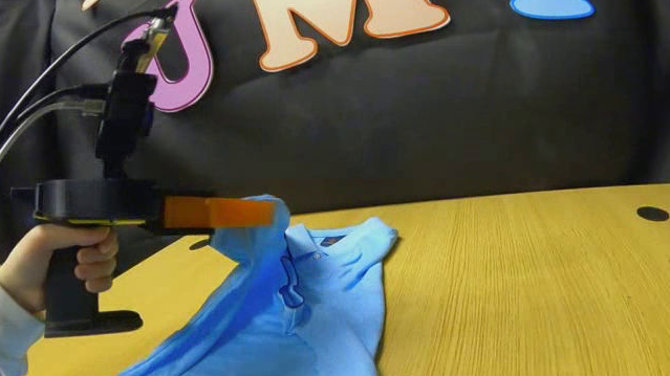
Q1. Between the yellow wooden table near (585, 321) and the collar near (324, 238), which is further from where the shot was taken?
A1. collar

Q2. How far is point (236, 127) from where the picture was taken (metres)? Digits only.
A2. 0.67

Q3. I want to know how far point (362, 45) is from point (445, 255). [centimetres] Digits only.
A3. 42

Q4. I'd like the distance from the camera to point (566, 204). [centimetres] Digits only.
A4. 44

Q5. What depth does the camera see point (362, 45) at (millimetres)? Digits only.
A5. 548

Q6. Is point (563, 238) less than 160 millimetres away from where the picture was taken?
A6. no

